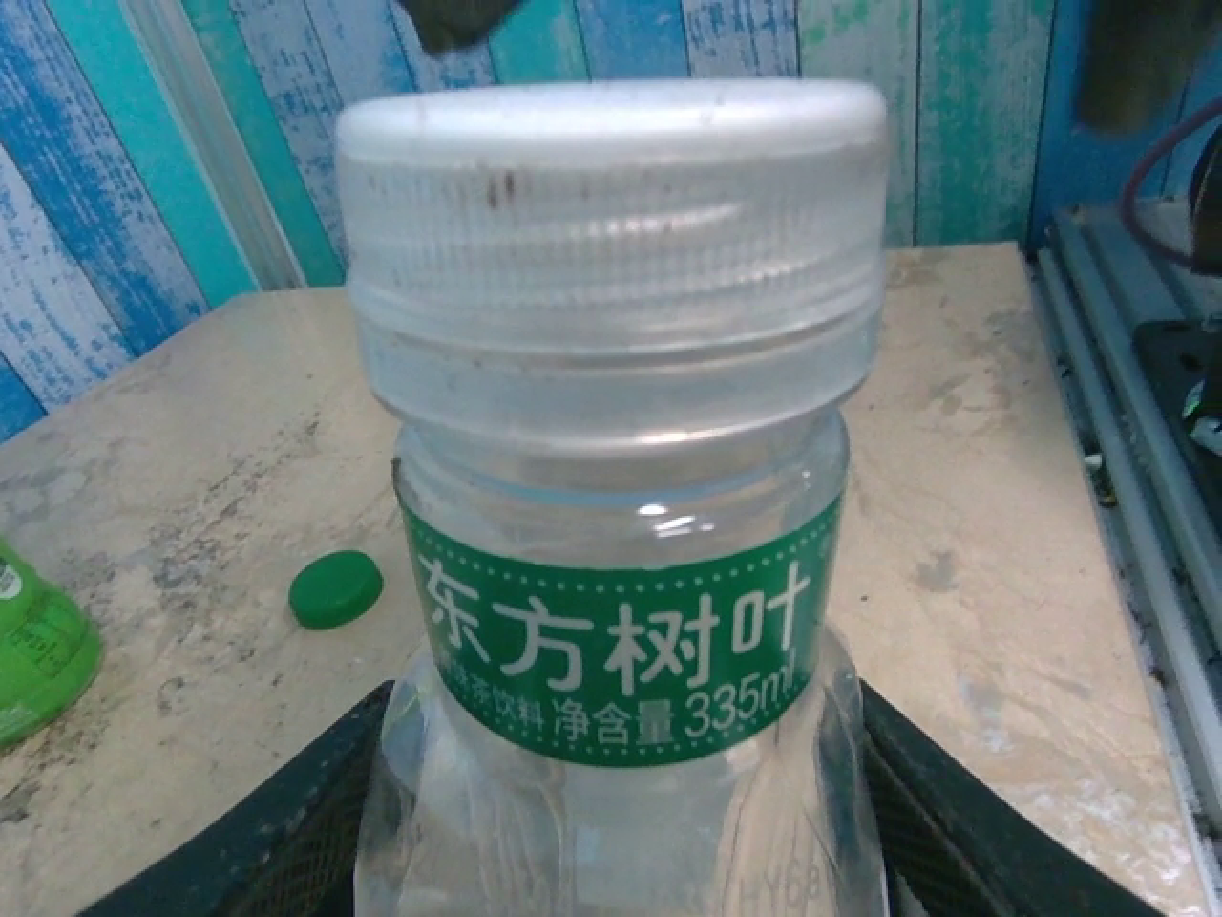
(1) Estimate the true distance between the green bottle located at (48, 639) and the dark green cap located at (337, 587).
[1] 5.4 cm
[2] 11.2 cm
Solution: 2
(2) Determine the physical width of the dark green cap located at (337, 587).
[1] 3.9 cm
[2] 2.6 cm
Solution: 1
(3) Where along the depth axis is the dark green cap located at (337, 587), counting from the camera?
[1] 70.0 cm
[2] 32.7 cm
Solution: 2
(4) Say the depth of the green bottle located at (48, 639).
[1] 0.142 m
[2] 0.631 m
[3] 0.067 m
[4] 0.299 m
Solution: 4
